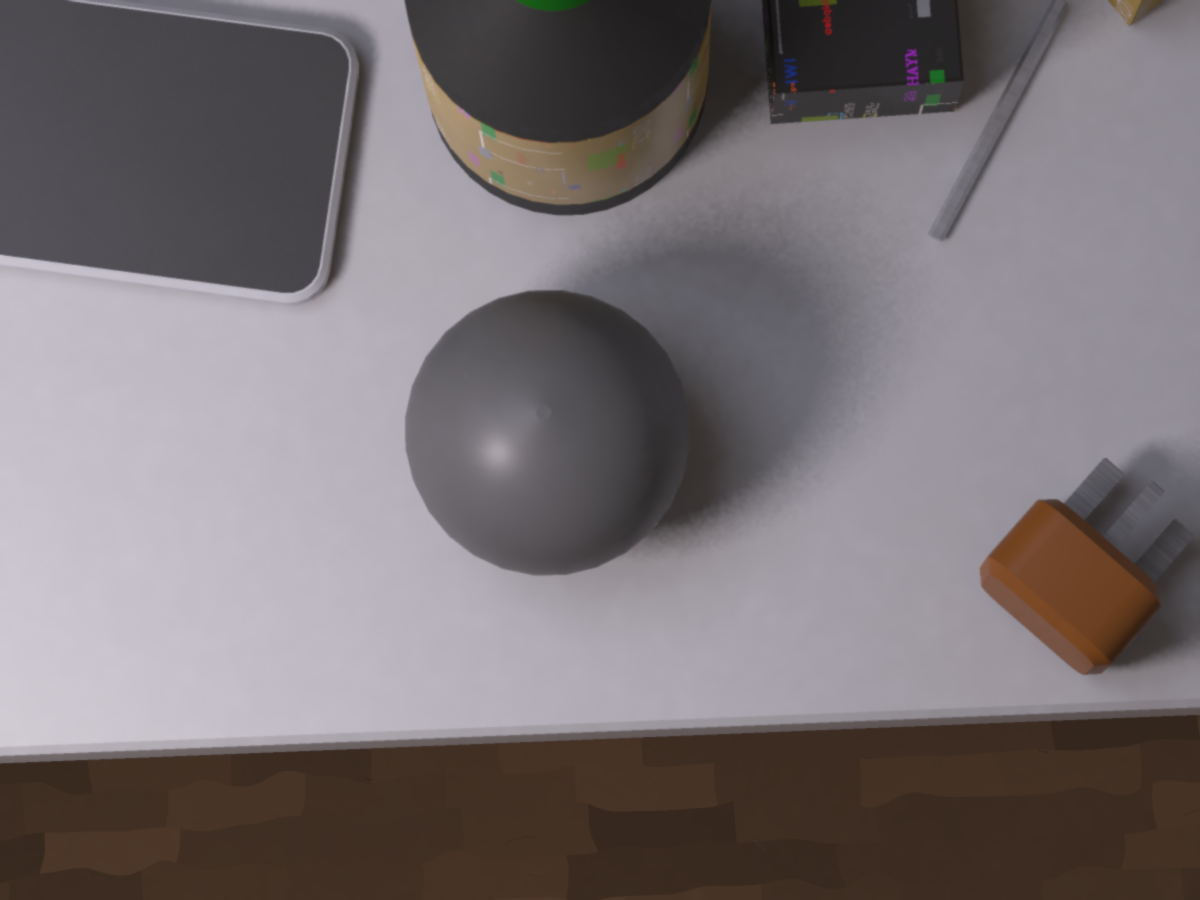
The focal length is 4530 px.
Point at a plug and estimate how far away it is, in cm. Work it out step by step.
Position in the image: (1081, 573)
Edge pixels: (1031, 631), (1158, 486)
Size in pixels = √((1158 - 1031)² + (631 - 486)²) = 193 px
Actual size ≈ 4.5 cm
Distance from the camera = focal length × actual size / size in pixels = 4530 × 4.5 / 193 = 105.6 cm
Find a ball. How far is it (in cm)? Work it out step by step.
Position in the image: (547, 432)
Edge pixels: (405, 433), (689, 433)
Size in pixels = 689 - 405 = 284 px
Actual size ≈ 6.6 cm
Distance from the camera = focal length × actual size / size in pixels = 4530 × 6.6 / 284 = 105.3 cm
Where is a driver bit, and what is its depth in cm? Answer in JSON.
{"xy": [997, 119], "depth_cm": 109.5}
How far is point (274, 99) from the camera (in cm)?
109.3
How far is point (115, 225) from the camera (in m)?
1.090
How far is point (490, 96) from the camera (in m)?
0.991
